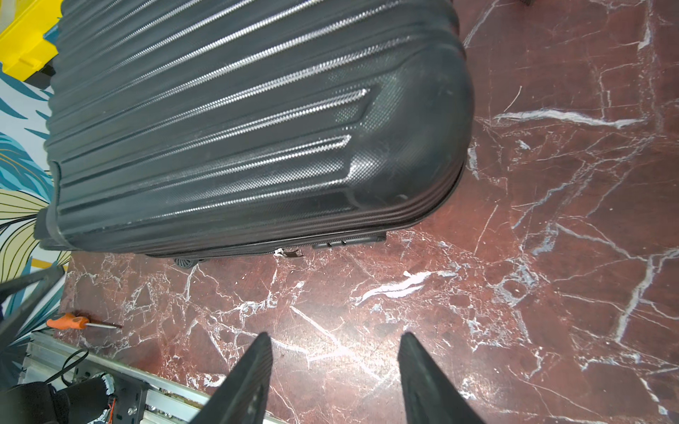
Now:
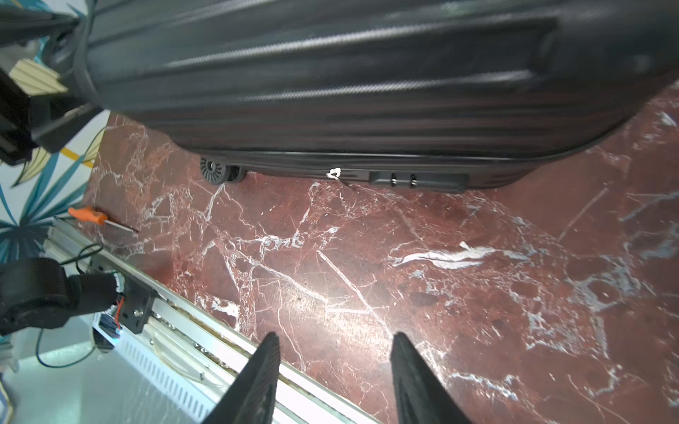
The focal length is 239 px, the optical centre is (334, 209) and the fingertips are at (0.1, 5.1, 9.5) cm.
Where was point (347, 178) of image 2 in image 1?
[291, 253]
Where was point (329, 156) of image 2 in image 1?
[270, 243]
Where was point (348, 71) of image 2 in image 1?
[249, 215]
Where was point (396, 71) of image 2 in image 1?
[280, 209]
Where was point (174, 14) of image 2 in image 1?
[124, 190]
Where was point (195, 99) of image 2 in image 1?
[149, 239]
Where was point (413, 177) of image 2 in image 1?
[343, 240]
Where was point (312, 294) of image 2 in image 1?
[293, 348]
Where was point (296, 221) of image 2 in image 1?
[267, 283]
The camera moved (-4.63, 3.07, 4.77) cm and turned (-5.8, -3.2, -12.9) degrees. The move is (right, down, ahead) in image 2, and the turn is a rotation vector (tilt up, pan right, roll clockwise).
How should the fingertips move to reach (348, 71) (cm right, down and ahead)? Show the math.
In image 1: (249, 215)
Lens distortion: small, but non-square pixels can throw off triangulation
Depth ≈ 9.9 cm
Right of the camera ≈ 0.6 cm
Down from the camera ≈ -5.4 cm
Offset = (right, down, depth) - fingertips = (0.6, -5.4, 9.9) - (0.1, 5.1, 9.5) = (0.5, -10.5, 0.4) cm
Is that point where the fingertips would close? no
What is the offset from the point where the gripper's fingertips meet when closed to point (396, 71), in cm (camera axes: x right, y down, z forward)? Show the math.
In image 1: (280, 209)
Lens distortion: small, but non-square pixels can throw off triangulation
Depth ≈ 9.4 cm
Right of the camera ≈ 2.5 cm
Down from the camera ≈ -5.1 cm
Offset = (right, down, depth) - fingertips = (2.5, -5.1, 9.4) - (0.1, 5.1, 9.5) = (2.4, -10.2, -0.1) cm
Is that point where the fingertips would close? no
